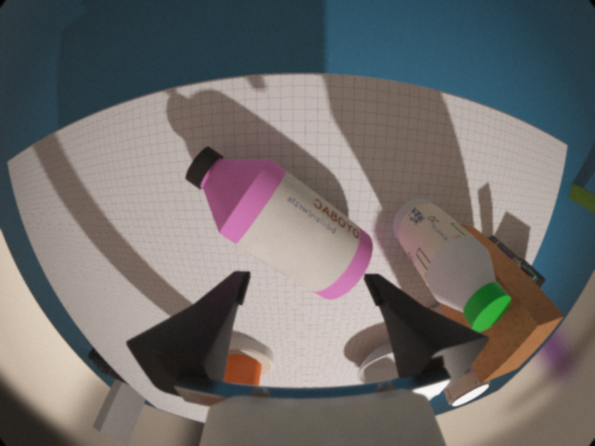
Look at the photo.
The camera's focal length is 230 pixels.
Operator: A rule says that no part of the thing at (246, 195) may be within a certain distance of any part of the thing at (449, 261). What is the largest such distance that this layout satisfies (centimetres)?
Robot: 3.2cm
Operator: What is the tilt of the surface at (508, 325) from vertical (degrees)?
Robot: 0 deg
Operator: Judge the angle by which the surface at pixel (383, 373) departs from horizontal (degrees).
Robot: 50 deg
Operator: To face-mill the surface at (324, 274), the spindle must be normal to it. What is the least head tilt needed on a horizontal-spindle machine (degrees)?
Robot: 90 deg
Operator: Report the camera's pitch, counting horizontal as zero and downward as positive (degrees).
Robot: 64 deg
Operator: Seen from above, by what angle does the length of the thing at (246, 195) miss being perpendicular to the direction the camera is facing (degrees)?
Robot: 37 deg
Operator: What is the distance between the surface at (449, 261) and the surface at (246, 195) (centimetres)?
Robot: 13.2cm
